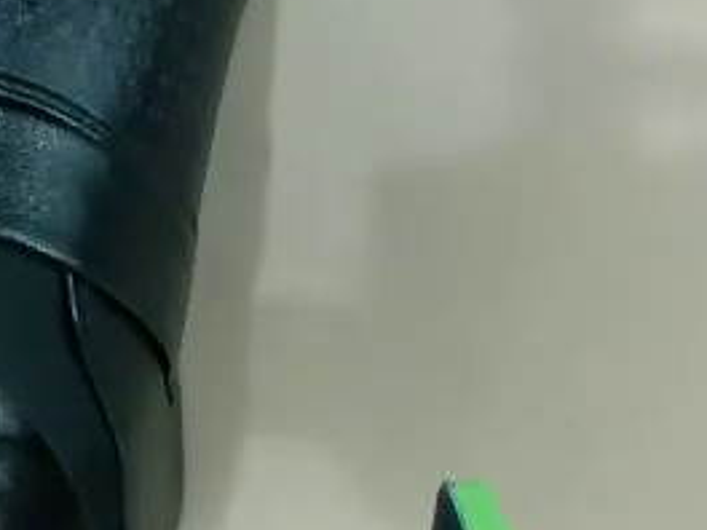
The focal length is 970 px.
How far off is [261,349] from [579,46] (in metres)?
0.10

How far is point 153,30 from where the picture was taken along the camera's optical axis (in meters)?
0.16

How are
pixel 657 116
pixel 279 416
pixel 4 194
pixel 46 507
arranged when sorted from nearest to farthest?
pixel 4 194 → pixel 46 507 → pixel 657 116 → pixel 279 416

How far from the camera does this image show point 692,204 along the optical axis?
213 mm

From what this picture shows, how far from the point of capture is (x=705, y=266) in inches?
8.53

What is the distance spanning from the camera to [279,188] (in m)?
0.22

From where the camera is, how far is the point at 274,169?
218 millimetres

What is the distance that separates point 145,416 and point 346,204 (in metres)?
0.08

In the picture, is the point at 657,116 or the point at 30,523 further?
the point at 657,116

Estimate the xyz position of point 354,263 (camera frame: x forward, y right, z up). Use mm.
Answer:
(223, 0, 0)

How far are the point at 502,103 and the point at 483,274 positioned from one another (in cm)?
3.9

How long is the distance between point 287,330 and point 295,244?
0.02 meters

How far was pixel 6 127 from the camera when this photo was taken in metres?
0.14

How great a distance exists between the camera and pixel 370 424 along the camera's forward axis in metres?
0.23

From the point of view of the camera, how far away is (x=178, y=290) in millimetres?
167

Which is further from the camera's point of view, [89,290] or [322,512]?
[322,512]

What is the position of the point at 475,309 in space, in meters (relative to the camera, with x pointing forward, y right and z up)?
(0.224, 0.028, -0.010)

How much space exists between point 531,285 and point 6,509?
12.4cm

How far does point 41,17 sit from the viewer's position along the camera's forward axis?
0.15 metres

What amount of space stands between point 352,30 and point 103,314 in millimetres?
94

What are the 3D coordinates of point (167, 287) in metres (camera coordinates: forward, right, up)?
(0.163, -0.032, -0.004)

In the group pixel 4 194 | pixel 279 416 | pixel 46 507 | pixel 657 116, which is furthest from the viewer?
pixel 279 416

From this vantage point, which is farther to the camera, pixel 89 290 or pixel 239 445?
pixel 239 445
